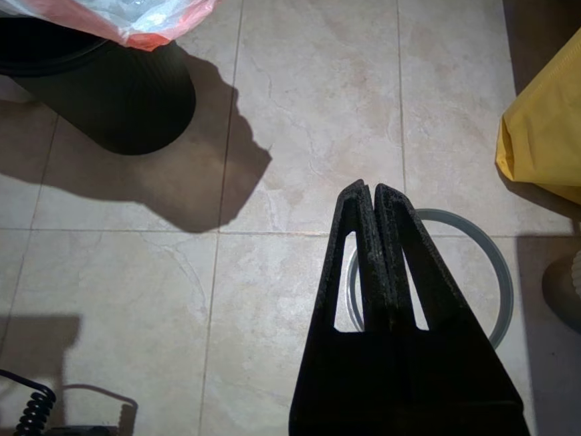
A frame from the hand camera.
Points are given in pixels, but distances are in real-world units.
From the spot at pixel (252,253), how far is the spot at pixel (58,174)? Approximately 0.351 meters
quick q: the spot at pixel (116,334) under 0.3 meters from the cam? Nope
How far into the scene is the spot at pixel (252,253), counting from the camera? Approximately 0.680 meters
